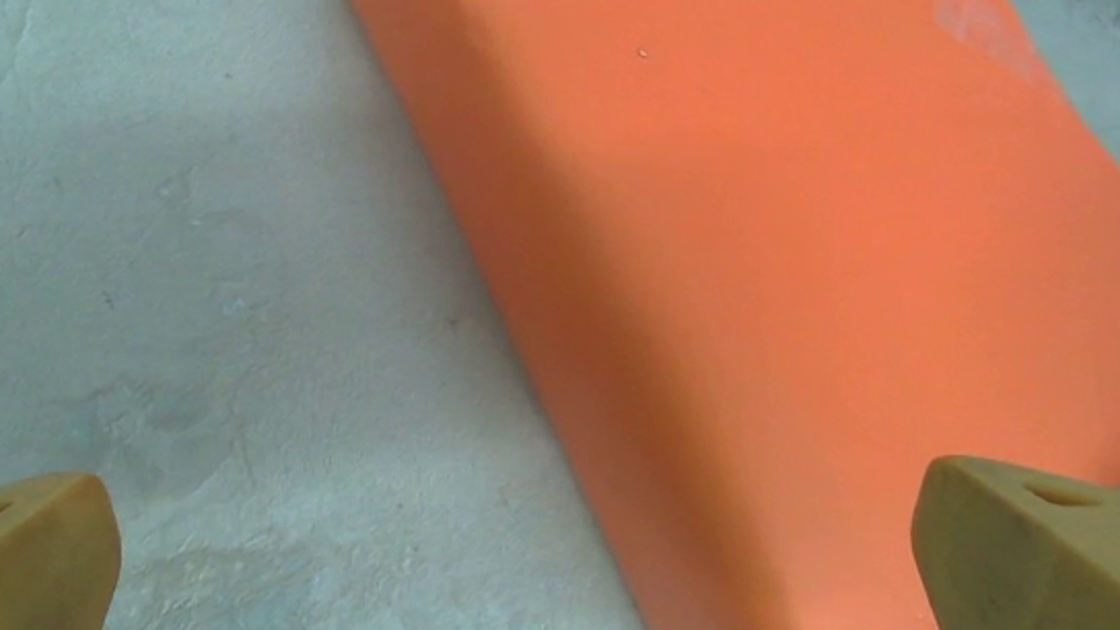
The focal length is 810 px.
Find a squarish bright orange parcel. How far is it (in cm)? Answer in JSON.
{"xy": [808, 241], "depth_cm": 17.3}
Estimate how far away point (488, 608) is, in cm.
19.9
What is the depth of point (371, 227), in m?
0.222
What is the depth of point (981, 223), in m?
0.186
